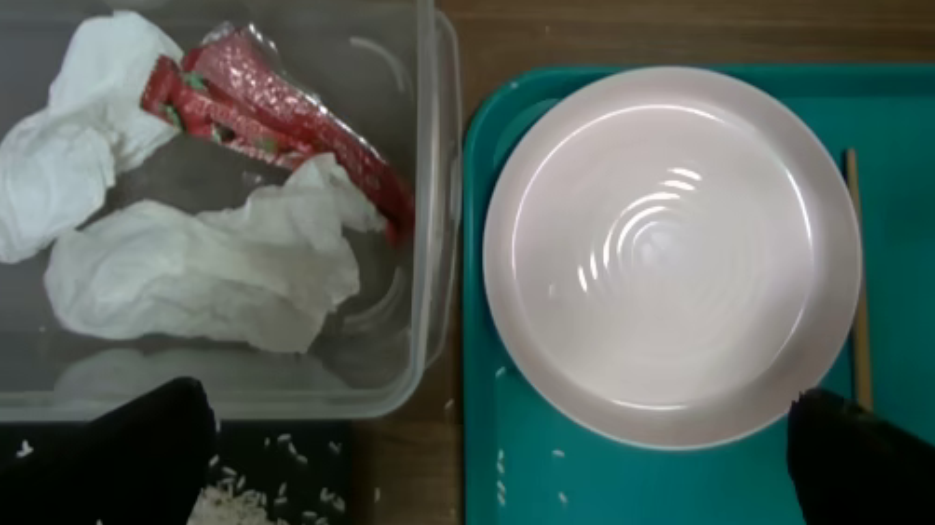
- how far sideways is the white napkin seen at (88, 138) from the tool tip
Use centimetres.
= left: 19.1
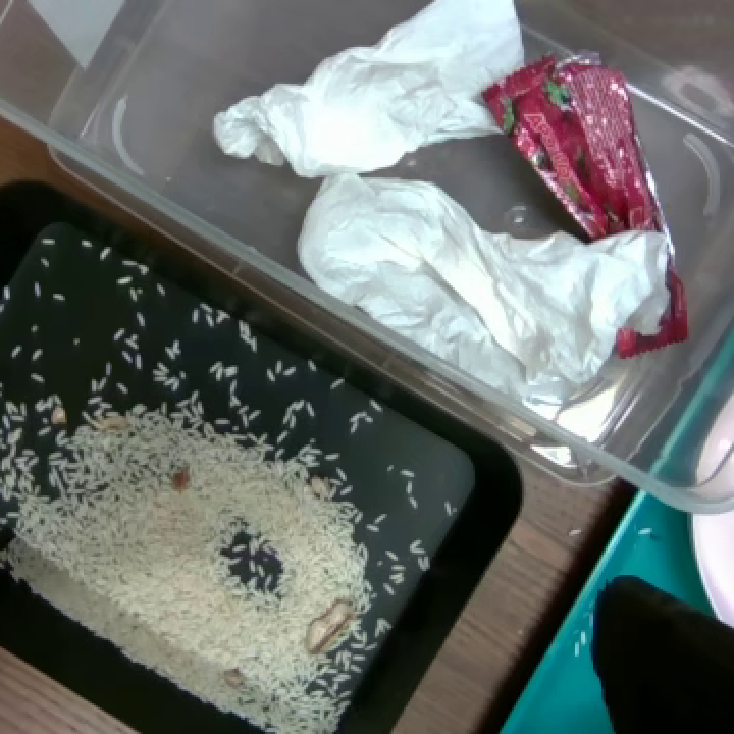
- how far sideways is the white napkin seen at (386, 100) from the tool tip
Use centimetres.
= right: 4.6
